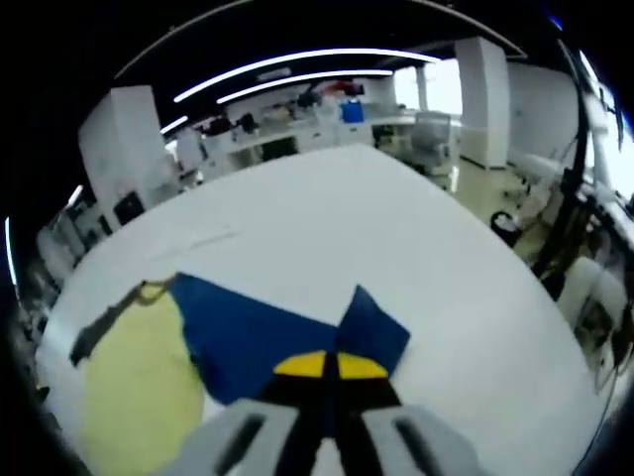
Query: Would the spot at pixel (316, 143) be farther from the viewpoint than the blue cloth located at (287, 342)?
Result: yep
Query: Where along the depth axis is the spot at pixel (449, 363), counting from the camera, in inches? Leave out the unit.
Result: 5.9
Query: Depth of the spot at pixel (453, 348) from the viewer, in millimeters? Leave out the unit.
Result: 160
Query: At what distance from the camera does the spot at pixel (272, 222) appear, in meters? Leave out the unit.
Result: 0.405
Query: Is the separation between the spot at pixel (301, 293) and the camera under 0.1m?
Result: nope
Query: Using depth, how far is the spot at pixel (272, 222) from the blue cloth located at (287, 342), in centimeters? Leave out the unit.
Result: 26.7
